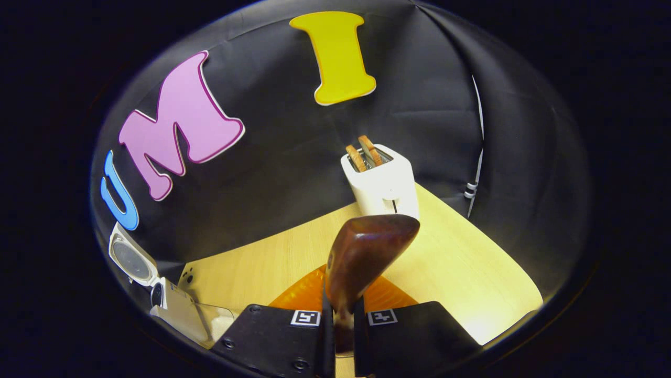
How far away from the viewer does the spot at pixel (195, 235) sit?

In this image, the depth of the spot at pixel (195, 235) is roughly 0.39 m.

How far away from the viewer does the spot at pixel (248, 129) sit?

In this image, the depth of the spot at pixel (248, 129) is roughly 0.29 m.

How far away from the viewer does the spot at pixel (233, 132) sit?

In this image, the depth of the spot at pixel (233, 132) is roughly 0.27 m.

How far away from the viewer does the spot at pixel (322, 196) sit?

In this image, the depth of the spot at pixel (322, 196) is roughly 0.47 m.

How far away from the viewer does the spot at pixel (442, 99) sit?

In this image, the depth of the spot at pixel (442, 99) is roughly 0.31 m.

